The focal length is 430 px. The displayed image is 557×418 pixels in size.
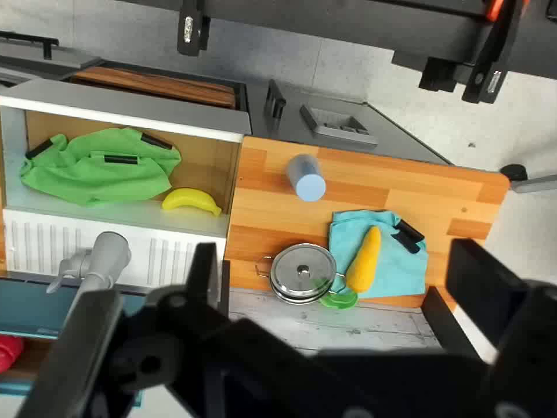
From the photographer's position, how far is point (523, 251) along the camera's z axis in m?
1.373

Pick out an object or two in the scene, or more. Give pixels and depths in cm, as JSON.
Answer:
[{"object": "blue cup", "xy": [306, 177], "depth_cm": 54.6}, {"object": "lid", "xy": [292, 270], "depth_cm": 65.8}, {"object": "silver pot", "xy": [292, 300], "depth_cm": 66.2}, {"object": "sink", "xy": [134, 111], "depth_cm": 60.9}, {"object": "bench", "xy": [383, 180], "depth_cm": 61.9}]

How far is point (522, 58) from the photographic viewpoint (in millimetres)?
422

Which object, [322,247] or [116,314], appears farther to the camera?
[322,247]

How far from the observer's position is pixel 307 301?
2.187ft

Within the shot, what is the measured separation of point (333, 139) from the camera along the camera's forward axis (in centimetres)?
67.4

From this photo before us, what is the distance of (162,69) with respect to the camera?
103.1 centimetres

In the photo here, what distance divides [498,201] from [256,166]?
0.365 metres

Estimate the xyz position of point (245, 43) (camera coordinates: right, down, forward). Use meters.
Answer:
(-0.085, -0.420, 1.080)

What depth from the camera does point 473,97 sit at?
1.292 feet

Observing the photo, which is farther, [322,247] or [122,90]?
[122,90]

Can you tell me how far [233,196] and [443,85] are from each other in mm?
313

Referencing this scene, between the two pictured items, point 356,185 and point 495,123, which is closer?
point 356,185

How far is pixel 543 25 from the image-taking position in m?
0.410

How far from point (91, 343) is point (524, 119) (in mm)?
1367

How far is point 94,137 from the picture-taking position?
647mm

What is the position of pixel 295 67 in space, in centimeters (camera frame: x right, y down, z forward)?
(4.3, -36.9, 111.4)

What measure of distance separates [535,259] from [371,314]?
968 mm
